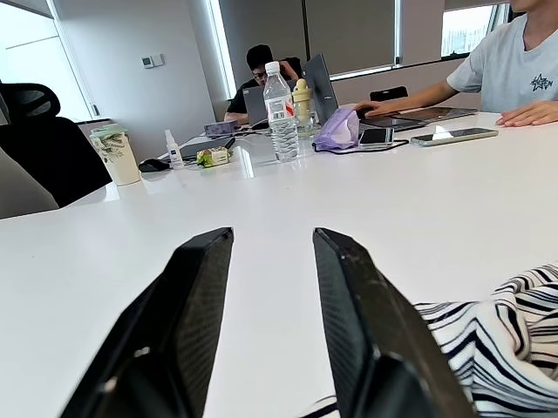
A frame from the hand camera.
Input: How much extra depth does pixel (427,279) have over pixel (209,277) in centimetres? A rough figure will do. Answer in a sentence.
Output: Pixel (427,279) sits deeper in the scene than pixel (209,277), by 15cm.
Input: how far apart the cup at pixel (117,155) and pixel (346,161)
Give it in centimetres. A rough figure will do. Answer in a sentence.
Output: The vector from the cup at pixel (117,155) to pixel (346,161) has a length of 62cm.
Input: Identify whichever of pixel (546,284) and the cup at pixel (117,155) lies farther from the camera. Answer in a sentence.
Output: Out of pixel (546,284) and the cup at pixel (117,155), the one further from the camera is the cup at pixel (117,155).
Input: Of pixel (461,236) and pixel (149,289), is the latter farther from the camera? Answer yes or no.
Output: no
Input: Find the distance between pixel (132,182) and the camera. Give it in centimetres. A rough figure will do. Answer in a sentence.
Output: Looking through the camera, pixel (132,182) is about 77cm away.
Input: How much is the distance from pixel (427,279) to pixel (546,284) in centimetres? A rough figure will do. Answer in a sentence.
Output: Pixel (427,279) and pixel (546,284) sit about 8cm from each other.
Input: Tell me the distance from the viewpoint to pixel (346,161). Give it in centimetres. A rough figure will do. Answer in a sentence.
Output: Seen from the camera, pixel (346,161) lies at a depth of 60cm.
